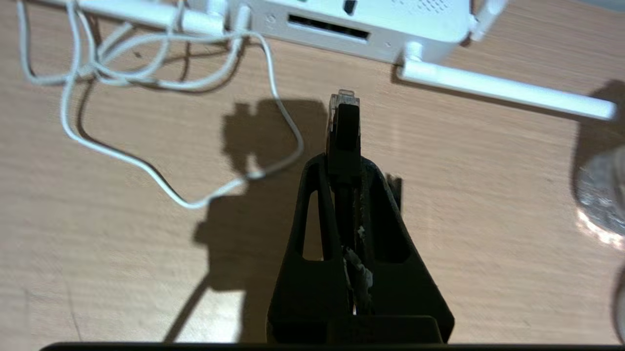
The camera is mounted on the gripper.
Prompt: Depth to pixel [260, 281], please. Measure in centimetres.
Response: Looks like 18.1 centimetres.

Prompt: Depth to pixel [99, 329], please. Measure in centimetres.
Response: Looks like 16.6 centimetres.

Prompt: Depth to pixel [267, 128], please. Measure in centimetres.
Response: Looks like 20.4 centimetres.

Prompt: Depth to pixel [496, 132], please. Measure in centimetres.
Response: Looks like 23.8 centimetres.

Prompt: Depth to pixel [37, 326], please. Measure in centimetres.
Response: Looks like 16.2 centimetres.

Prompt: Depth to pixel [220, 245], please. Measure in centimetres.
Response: Looks like 18.2 centimetres.

